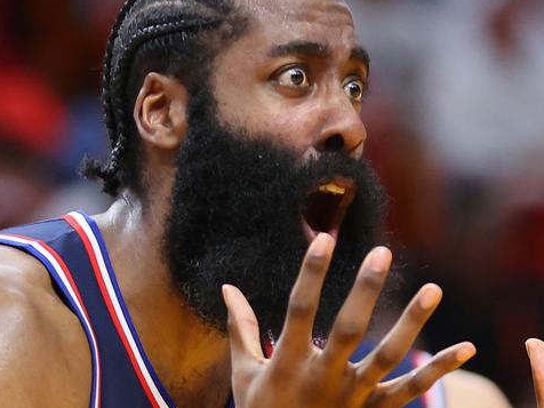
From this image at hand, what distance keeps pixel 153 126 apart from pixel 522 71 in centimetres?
1317

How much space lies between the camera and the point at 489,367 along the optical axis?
52.4 ft

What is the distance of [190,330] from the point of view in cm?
618

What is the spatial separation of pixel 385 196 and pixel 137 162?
0.43m

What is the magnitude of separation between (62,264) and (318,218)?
0.50 m

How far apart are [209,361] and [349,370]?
1.52 meters

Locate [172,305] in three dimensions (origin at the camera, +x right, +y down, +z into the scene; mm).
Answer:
(-164, 166, 6148)

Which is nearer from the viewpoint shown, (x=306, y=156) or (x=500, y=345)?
(x=306, y=156)

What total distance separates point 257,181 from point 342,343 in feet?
4.29

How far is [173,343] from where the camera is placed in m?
6.14

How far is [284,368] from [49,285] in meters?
1.06

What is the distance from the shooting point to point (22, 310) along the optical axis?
545 cm

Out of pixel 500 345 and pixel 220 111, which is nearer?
pixel 220 111

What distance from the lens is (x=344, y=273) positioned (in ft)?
20.1

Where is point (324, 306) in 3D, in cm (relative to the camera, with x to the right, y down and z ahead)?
(9, 17, 620)

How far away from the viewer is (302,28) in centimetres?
601

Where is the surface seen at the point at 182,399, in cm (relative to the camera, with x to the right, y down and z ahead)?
(-15, 32, 616)

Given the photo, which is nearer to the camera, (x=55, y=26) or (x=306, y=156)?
(x=306, y=156)

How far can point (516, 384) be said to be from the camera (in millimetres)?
16142

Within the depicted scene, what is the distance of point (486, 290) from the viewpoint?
16381mm

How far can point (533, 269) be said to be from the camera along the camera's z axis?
56.6 feet

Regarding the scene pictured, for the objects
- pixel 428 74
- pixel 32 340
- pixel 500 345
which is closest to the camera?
pixel 32 340

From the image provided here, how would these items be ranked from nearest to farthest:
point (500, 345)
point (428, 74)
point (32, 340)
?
1. point (32, 340)
2. point (500, 345)
3. point (428, 74)
